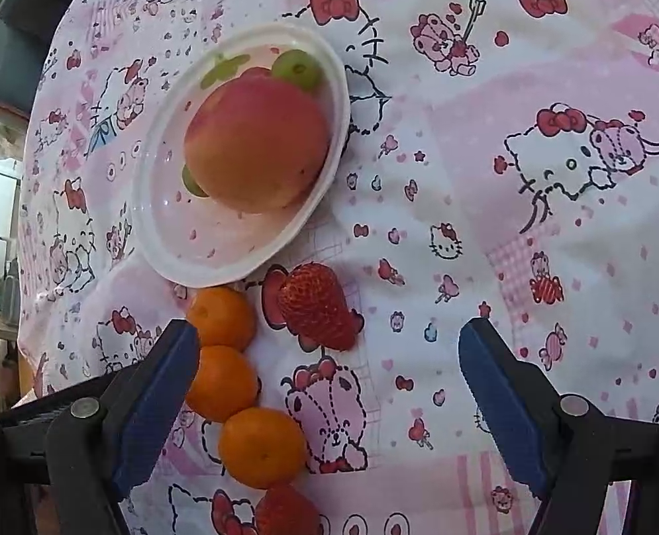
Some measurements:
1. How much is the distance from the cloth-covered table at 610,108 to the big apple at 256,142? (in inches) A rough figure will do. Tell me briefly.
It's about 7 inches.
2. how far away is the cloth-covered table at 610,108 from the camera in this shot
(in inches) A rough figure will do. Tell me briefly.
It's 6 inches away.
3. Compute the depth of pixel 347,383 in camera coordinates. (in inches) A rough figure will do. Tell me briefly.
It's 8 inches away.
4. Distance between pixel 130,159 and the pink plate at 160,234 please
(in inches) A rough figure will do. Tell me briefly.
Around 4 inches, point to point.
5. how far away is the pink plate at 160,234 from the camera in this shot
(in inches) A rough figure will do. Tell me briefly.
About 11 inches from the camera.
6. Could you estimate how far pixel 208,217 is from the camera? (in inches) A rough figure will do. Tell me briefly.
Maybe 11 inches.
